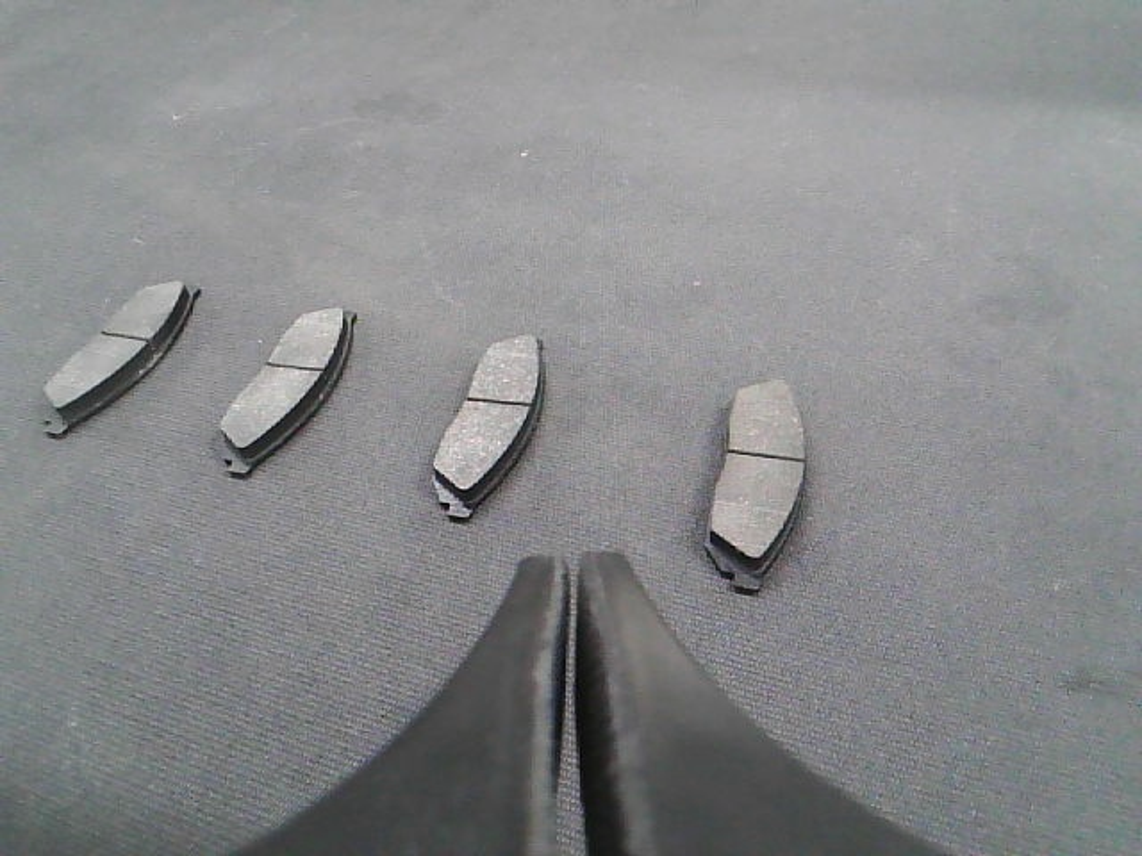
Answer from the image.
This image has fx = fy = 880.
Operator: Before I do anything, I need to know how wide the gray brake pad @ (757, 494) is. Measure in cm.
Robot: 3.3 cm
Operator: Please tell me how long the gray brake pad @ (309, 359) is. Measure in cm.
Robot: 10.4 cm
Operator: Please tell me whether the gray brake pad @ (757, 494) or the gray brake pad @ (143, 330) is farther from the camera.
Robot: the gray brake pad @ (143, 330)
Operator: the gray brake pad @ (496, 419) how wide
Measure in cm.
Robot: 3.6 cm
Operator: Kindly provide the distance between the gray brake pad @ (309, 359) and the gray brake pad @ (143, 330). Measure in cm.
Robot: 9.9 cm
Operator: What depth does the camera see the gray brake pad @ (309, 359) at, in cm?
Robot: 44.4 cm
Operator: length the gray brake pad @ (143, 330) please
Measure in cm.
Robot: 10.1 cm
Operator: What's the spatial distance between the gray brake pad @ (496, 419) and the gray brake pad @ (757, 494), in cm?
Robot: 12.3 cm
